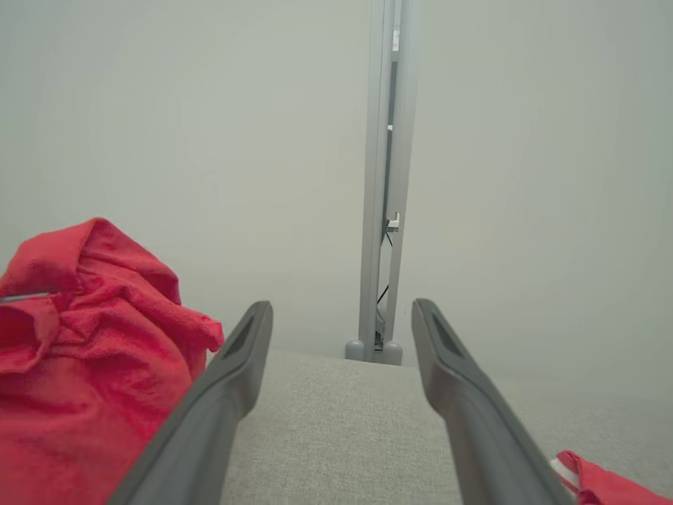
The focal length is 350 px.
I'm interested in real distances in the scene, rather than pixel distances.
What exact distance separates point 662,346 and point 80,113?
3.749 ft

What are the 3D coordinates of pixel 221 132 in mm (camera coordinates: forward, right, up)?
(629, -204, 212)

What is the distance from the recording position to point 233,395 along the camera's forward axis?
7.5 centimetres

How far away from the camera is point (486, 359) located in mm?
651

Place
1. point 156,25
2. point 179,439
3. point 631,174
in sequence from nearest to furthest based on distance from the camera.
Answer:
point 179,439, point 631,174, point 156,25

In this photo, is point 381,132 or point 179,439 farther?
point 381,132

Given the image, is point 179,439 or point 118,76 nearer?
point 179,439

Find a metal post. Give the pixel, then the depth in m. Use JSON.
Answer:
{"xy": [377, 182], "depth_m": 0.612}

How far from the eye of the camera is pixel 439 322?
0.296ft

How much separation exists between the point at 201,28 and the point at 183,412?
2.257 feet

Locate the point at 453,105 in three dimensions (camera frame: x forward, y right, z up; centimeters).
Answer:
(56.0, 18.3, 23.0)

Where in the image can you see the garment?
[58,351]

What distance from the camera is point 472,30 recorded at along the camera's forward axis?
53.0 centimetres

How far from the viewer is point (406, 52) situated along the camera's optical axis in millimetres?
559

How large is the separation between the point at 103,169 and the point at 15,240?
0.987 feet

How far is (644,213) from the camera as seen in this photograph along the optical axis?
0.54 metres

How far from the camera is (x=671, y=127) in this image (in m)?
0.51

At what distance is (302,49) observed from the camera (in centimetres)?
57.6

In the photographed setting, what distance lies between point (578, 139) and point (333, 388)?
1.718 feet
